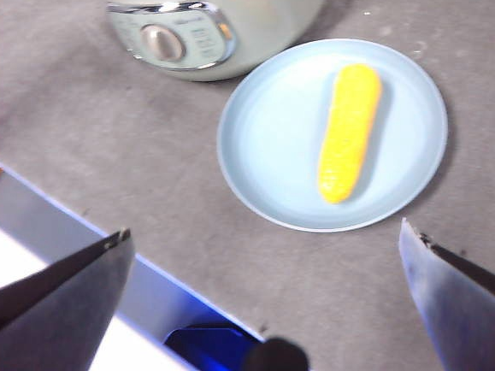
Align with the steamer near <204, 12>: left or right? left
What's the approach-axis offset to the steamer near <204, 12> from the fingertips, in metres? 0.234 metres
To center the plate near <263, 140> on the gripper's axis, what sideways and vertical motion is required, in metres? left: 0.006 metres and down: 0.041 metres
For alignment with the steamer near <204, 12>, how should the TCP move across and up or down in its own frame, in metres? left: 0.054 metres and up: 0.074 metres
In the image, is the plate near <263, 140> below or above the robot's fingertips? above
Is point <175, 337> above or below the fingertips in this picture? below
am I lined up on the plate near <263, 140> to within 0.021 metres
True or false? false
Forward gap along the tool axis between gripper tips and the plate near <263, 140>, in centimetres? 24.2 centimetres
